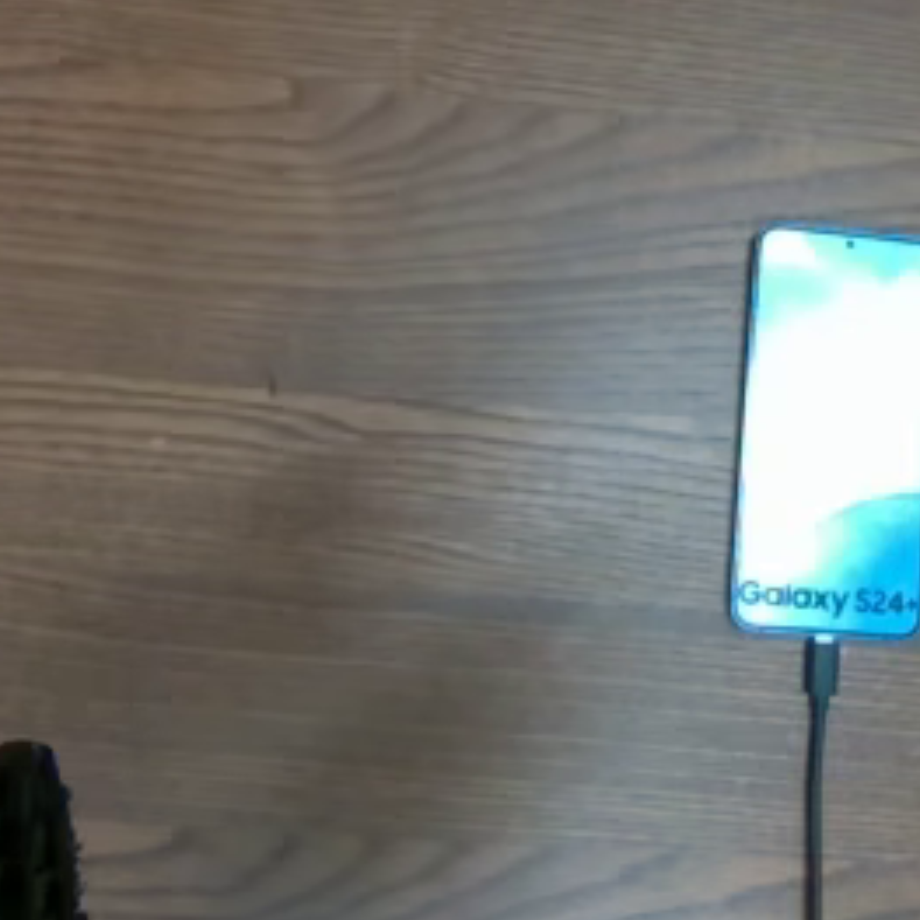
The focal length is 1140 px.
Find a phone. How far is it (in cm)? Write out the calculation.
Location: (841, 344)
Edge pixels: (825, 635), (848, 234)
Span in the image = √((848 - 825)² + (635 - 234)²) = 402 px
Actual span ≈ 15.7 cm
Distance from the camera = focal length · actual span / span in the image = 1140 · 15.7 / 402 = 44.5 cm
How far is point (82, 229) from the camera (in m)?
0.431
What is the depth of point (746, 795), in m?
0.435
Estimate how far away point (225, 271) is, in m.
0.435
